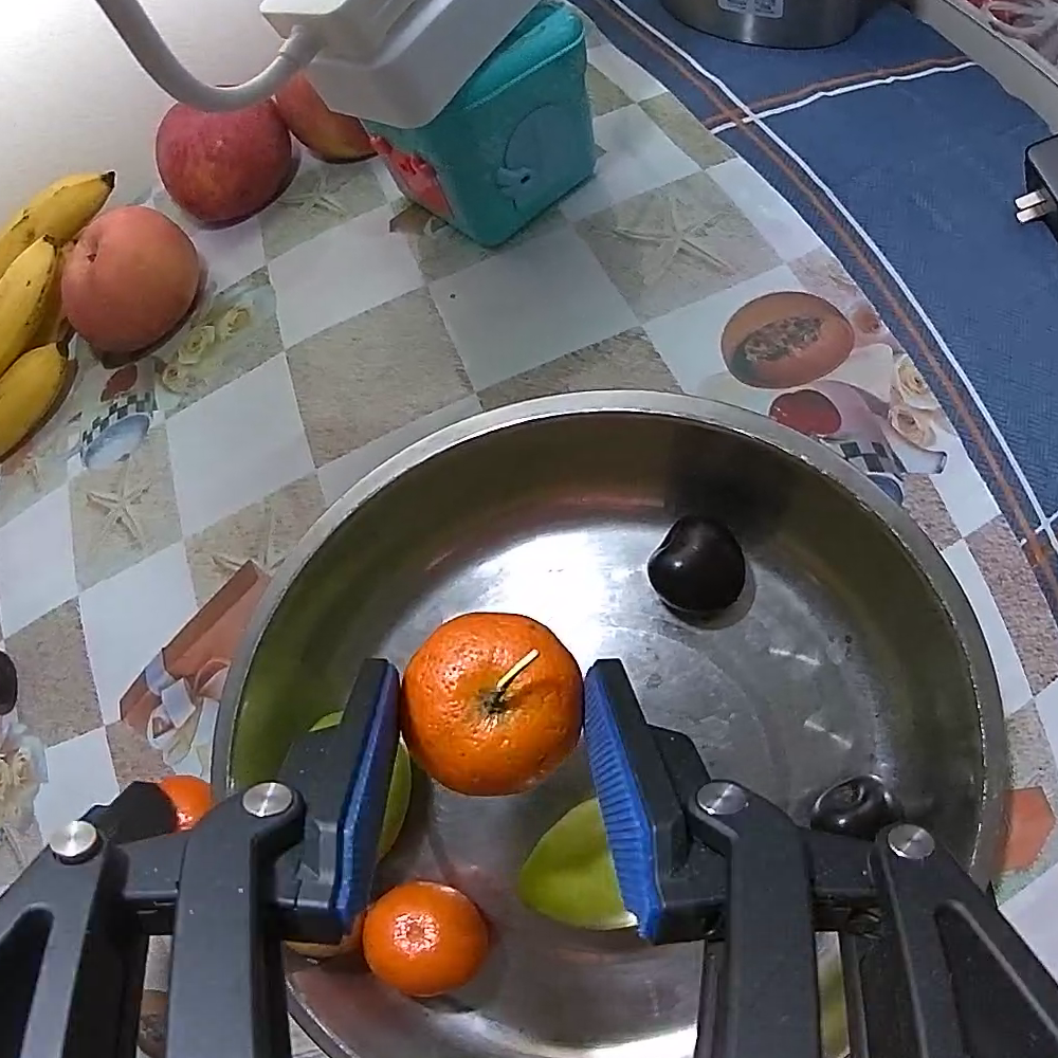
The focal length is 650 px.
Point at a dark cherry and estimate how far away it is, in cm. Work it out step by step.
Pixel: (697, 571)
Opposite edges: (664, 604), (733, 535)
Apparent span = √((733 - 664)² + (604 - 535)²) = 98 px
Physical span ≈ 2.9 cm
Distance = focal length × physical span / apparent span = 650 × 2.9 / 98 = 19.2 cm
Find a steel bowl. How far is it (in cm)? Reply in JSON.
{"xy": [891, 526], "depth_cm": 15.6}
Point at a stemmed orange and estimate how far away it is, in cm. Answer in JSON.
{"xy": [490, 704], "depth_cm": 11.0}
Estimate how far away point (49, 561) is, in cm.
26.6
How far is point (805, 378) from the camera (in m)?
0.21
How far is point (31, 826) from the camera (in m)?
0.23
